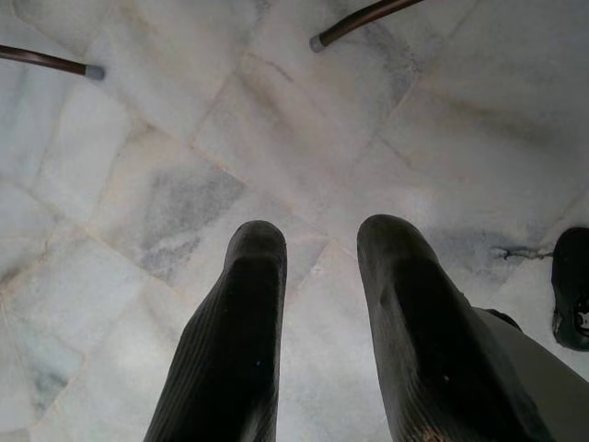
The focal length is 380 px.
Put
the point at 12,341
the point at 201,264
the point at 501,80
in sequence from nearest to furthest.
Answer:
the point at 501,80 → the point at 201,264 → the point at 12,341

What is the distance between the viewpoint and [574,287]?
1.919 ft

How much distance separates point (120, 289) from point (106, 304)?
0.149 feet

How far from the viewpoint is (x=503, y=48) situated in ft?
1.964

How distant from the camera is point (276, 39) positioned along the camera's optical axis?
0.657 meters

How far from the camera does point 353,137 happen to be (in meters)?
0.645

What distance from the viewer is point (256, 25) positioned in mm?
662

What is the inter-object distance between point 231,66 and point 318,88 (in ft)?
0.543

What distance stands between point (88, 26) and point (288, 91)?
0.421 metres

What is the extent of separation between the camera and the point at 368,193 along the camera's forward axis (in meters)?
0.645

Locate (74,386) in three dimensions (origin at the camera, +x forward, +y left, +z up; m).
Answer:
(0.772, 0.466, -0.344)

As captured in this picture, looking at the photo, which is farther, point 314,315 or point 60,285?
point 60,285

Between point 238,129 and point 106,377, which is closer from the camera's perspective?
point 238,129

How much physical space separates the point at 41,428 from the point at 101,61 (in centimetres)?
77.1

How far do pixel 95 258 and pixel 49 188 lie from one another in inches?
6.80

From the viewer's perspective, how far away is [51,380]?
0.781 metres

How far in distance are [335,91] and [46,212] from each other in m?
0.623

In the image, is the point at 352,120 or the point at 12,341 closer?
the point at 352,120

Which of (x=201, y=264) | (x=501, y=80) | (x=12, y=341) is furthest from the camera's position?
(x=12, y=341)

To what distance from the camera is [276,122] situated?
665mm

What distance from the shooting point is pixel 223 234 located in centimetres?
69.3

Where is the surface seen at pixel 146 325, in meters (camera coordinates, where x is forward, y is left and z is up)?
(0.732, 0.297, -0.206)

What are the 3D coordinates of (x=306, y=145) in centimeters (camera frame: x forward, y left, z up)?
(65.9, -1.3, 13.2)
